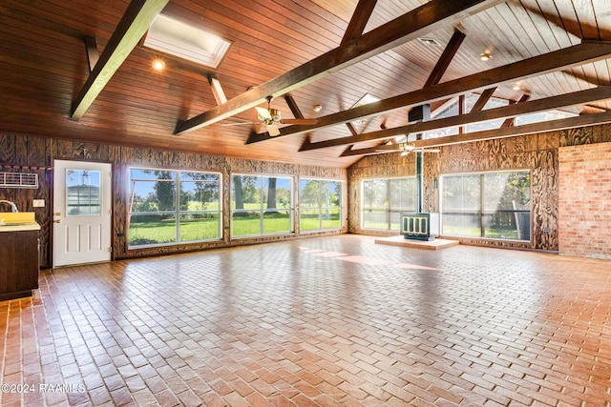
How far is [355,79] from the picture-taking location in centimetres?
679

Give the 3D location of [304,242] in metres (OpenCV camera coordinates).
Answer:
(-0.05, 1.25, 9.74)

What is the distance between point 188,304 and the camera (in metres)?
3.94

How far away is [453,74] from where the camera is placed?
6461mm

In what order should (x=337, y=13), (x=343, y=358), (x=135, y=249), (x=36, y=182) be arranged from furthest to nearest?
(x=135, y=249), (x=36, y=182), (x=337, y=13), (x=343, y=358)

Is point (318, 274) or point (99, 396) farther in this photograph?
point (318, 274)

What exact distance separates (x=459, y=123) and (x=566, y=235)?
13.5ft

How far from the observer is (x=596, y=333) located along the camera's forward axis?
121 inches

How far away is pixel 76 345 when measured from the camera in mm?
2811

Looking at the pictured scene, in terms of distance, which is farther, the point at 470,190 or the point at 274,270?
the point at 470,190

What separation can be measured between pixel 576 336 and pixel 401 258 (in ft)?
13.1

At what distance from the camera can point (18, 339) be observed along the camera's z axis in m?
2.91

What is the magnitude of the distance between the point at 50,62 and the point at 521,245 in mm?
10657

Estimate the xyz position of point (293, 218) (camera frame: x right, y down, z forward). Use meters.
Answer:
(-0.41, 0.53, 10.59)

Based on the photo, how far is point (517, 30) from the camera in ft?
12.0

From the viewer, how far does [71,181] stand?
6324 mm

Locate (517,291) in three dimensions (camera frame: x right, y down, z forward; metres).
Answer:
(3.09, 1.28, 4.45)

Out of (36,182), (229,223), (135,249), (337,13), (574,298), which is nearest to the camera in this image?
(574,298)

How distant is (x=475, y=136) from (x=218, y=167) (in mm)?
6773

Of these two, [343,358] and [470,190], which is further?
[470,190]

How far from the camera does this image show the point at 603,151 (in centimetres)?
684

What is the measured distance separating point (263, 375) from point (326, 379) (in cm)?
48

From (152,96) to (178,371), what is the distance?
4917mm
